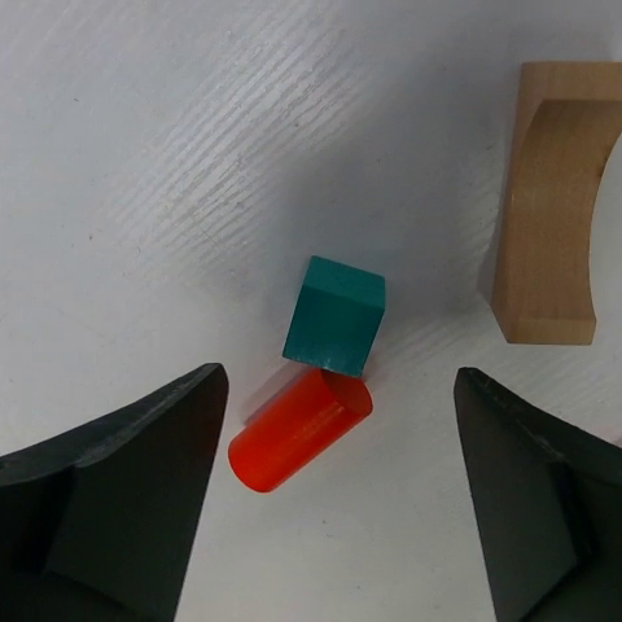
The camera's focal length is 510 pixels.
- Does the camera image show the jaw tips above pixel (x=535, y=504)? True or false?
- true
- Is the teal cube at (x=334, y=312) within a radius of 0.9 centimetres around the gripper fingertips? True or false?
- false
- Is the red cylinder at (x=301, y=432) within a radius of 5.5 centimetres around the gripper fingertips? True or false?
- true
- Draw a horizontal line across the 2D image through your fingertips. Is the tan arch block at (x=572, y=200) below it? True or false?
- false
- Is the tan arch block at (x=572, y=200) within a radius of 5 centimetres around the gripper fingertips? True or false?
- false
